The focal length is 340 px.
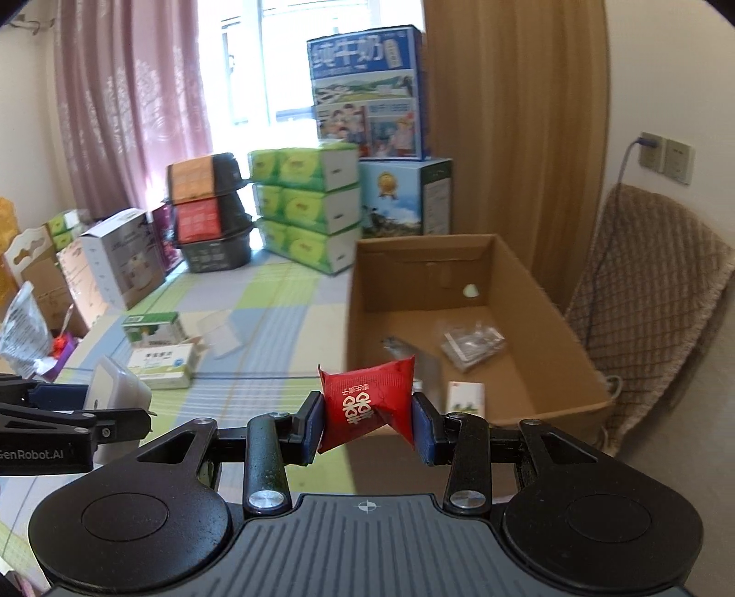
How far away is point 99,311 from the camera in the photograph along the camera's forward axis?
1145mm

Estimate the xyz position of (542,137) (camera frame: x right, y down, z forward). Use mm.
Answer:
(429, -438, 677)

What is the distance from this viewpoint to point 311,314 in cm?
57.8

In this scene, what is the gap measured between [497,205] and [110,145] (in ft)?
6.10

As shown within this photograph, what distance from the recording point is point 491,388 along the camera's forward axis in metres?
0.41

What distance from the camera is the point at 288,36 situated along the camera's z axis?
126.1 centimetres

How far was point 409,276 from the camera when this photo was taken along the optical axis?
1.705 feet

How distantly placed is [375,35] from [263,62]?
1.25 meters

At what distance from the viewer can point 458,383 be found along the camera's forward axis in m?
0.39

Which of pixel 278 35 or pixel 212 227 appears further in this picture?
pixel 278 35

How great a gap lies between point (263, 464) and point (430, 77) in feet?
2.57

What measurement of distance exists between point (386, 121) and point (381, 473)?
60.0 cm

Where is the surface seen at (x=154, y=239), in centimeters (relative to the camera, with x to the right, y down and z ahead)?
(-48.1, -17.8, 66.3)

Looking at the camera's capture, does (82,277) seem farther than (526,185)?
Yes

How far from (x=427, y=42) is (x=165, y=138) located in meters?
1.40

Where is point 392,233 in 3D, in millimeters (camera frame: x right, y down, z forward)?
(53, -169, 677)

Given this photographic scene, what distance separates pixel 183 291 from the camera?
0.68 meters

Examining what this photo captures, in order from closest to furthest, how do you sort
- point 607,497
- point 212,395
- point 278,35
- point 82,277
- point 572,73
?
point 607,497 → point 212,395 → point 572,73 → point 82,277 → point 278,35

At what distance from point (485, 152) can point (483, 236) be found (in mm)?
361

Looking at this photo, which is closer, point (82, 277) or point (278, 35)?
point (82, 277)

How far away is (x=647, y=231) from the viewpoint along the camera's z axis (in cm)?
54.1

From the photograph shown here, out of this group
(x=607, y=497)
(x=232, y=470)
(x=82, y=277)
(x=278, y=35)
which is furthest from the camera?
(x=278, y=35)

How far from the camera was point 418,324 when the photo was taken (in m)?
0.53
